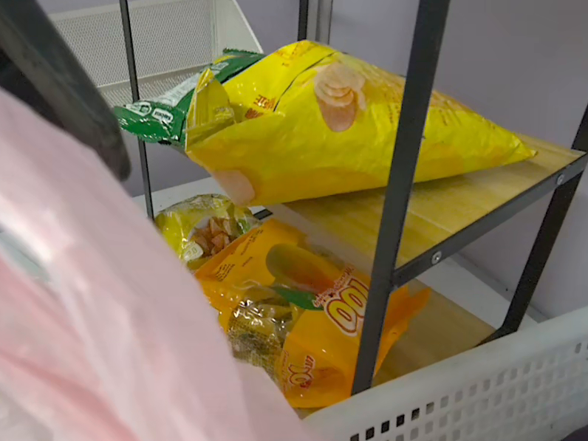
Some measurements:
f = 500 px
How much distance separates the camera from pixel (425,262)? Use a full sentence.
The range from the camera to pixel (425,262) is 29.2 centimeters.
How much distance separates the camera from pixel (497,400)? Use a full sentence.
The range from the camera to pixel (497,400) is 33.9 centimeters.
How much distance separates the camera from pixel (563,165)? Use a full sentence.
The range from the camera to pixel (563,165) is 37.5 centimeters.
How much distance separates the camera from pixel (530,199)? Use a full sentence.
The range from the camera to pixel (530,199) is 35.3 centimeters.
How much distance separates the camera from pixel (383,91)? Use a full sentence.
The range from the camera to pixel (383,91) is 29.9 centimeters.
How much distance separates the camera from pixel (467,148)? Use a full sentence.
The range from the camera to pixel (467,148) is 32.2 centimeters.
